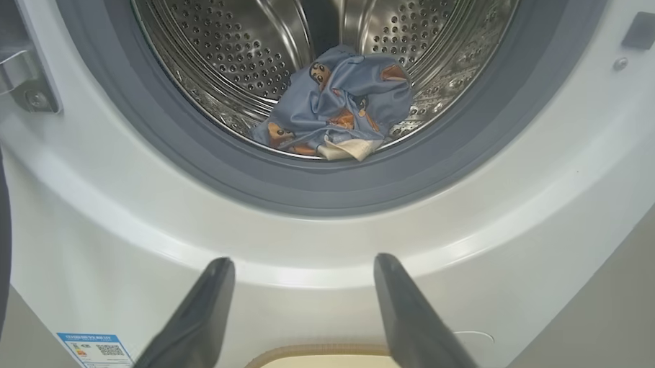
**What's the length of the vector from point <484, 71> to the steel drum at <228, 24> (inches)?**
approximately 13.1 in

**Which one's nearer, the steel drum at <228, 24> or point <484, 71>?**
point <484, 71>

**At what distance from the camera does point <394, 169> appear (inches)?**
approximately 12.0 in

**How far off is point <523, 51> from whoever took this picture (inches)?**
approximately 9.9 in

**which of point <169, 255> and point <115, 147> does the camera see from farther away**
point <169, 255>

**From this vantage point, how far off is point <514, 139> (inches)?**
approximately 10.9 in

